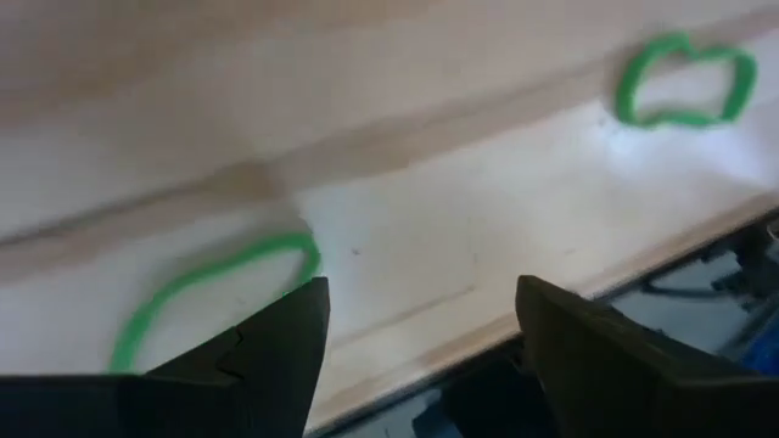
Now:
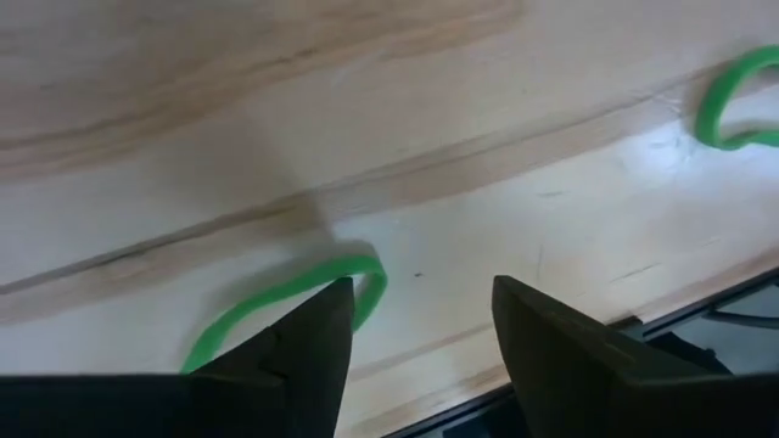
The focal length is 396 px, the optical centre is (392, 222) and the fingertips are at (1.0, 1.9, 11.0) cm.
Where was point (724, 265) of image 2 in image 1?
[654, 242]
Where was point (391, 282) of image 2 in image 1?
[327, 259]
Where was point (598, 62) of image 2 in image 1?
[517, 42]
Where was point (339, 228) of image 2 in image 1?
[274, 205]
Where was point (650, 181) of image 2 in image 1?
[579, 160]
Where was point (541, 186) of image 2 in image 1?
[475, 164]
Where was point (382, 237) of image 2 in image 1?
[318, 213]
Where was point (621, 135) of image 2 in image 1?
[547, 114]
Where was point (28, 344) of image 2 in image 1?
out of view
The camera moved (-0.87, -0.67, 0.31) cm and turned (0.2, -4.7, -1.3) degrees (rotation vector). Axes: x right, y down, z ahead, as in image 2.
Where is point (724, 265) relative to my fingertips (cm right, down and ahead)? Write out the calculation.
Same point in image 1: (654, 242)
Lens distortion: small, but the point shifts too little to triangulate reliably
Depth ≈ 20.0 cm
Right of the camera ≈ 17.1 cm
Down from the camera ≈ 2.2 cm
Offset = (right, down, depth) - fingertips = (17.1, 2.2, 20.0) - (1.0, 1.9, 11.0) = (16.1, 0.3, 9.0) cm
Is that point where the fingertips would close? no
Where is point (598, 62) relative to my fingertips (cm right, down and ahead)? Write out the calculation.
Same point in image 1: (517, 42)
Lens distortion: small
Without the rotation = (517, 42) rotated by (-0.2, 4.7, 1.3) degrees = (558, 42)
Shift in x = 558 - 598 = -40 px
Pixels from centre = 558 - 392 = 166 px
Depth = (focal length × move right - pixels from centre × move ahead) / shift = (396 × (-0.87) - 166 × 0.31) / (-40) = (-344.52 - 51.46) / (-40) = -395.98 / (-40) = 9.9 cm
Right of the camera = (x - centre x) × depth / focal length = (598 - 392) × 9.9 / 396 = 5.2 cm
Down from the camera = (y - centre y) × depth / focal length = (62 - 222) × 9.9 / 396 = -4.0 cm
Offset = (right, down, depth) - fingertips = (5.2, -4.0, 9.9) - (1.0, 1.9, 11.0) = (4.2, -5.9, -1.1) cm
Is that point where the fingertips would close? no
